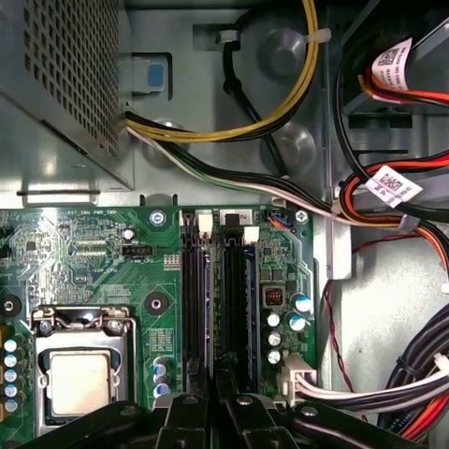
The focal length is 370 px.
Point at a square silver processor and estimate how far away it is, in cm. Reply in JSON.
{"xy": [79, 388], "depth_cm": 18.1}
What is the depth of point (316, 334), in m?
0.192
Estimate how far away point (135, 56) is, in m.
0.200
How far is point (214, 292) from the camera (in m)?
0.176
